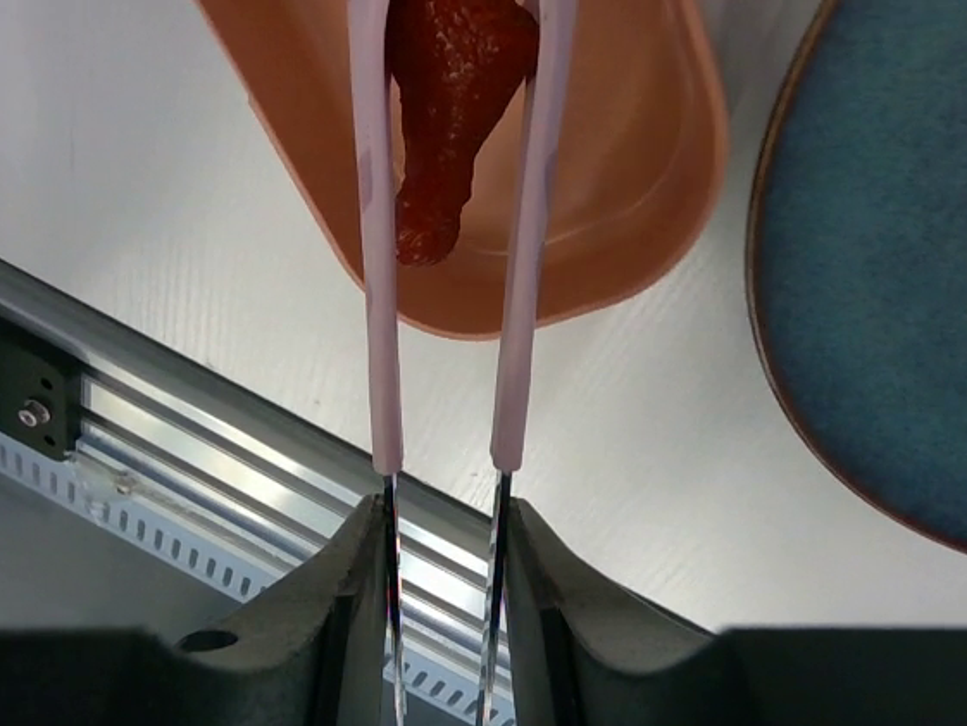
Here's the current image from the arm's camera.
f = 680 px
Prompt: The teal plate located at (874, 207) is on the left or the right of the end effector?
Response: Right.

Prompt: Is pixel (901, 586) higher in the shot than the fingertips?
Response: No.

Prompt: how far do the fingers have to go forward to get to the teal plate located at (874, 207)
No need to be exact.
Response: About 0.06 m.

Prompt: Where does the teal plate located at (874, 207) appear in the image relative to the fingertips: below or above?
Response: Above.

